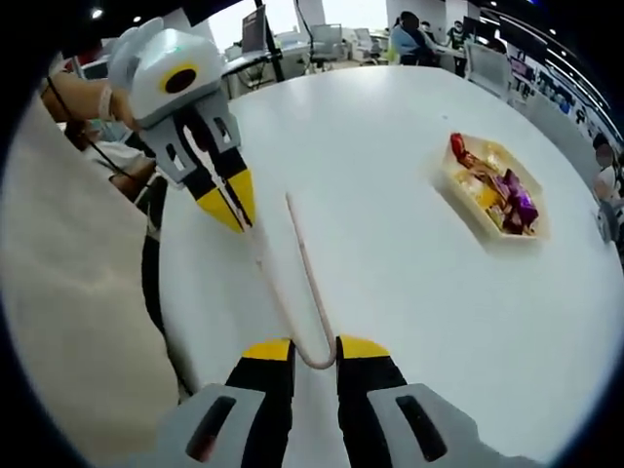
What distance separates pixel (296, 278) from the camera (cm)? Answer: 19.9 centimetres.
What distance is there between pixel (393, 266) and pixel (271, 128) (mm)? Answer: 342 millimetres.
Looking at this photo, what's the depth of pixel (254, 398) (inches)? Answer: 2.0 inches.
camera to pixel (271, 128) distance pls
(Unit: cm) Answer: 35.9 centimetres.
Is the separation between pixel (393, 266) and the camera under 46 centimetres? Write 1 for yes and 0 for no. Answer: 1
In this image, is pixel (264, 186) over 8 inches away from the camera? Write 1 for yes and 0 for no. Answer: 1
